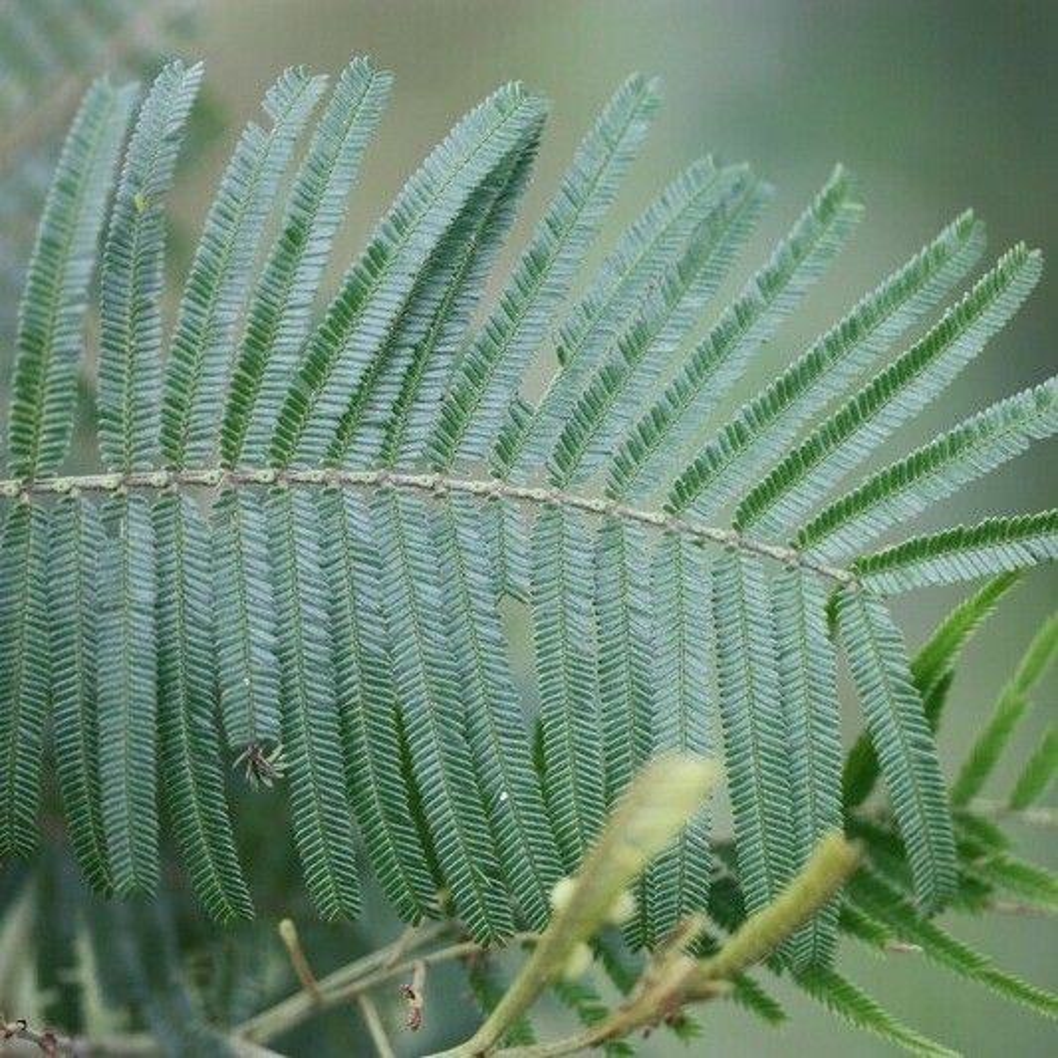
How long is it, the green leaflet @ [435, 711]?
=> 0.039m
What is the length of the feathery leaf @ [139, 276] at its widest or tallest, whichever is longer?
=> 0.035m
I'd like to know the width of the green leaflet @ [435, 711].
=> 0.005m
